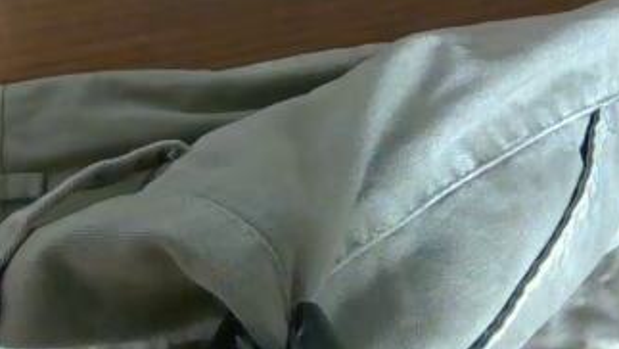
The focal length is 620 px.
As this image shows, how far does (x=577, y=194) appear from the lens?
0.259 metres

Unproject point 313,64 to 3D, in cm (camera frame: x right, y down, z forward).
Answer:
(0.2, -5.0, 27.6)

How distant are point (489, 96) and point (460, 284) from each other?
71 mm

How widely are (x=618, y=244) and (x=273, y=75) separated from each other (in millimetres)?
175

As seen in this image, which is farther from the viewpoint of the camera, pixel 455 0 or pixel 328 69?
pixel 455 0

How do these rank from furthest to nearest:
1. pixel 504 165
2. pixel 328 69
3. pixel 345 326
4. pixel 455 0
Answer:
pixel 455 0 > pixel 328 69 > pixel 504 165 > pixel 345 326

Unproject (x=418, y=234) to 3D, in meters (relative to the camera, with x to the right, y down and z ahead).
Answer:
(0.040, 0.022, 0.233)

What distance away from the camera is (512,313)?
0.822ft

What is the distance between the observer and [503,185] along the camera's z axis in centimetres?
24.5

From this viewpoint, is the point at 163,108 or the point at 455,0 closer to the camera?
the point at 163,108

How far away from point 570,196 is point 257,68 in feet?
0.459

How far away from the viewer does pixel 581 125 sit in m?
0.261

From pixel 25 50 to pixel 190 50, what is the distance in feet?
0.225

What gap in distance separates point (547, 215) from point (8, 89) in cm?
22.1

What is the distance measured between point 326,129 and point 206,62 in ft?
0.289

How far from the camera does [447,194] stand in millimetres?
236

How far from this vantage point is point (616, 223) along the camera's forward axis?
0.918 ft

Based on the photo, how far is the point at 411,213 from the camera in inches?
9.09

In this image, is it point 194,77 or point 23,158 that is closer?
point 23,158

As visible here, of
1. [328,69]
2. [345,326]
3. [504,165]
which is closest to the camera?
[345,326]

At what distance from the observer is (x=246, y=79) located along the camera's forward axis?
267mm

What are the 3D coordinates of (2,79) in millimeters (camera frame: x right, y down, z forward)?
(-126, -39, 246)

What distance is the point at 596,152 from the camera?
263mm
